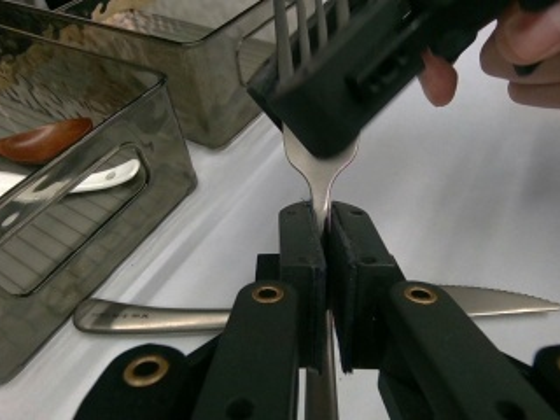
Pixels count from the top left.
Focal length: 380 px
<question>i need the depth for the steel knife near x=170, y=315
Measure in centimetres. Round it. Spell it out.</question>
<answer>eighteen centimetres</answer>
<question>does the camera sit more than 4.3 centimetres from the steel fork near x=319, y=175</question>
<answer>yep</answer>
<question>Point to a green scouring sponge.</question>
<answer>no green scouring sponge in view</answer>
